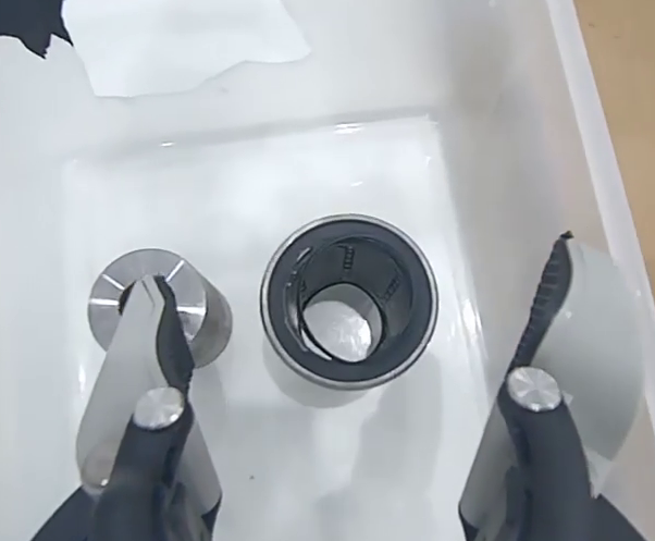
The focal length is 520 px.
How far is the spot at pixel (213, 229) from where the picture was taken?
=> 23.1 cm
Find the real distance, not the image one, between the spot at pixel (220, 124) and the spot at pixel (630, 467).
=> 20.0 cm
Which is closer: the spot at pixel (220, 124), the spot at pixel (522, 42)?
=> the spot at pixel (522, 42)
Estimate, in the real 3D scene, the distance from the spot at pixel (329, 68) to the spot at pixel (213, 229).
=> 8.4 cm
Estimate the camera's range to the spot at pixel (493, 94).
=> 18.6 cm
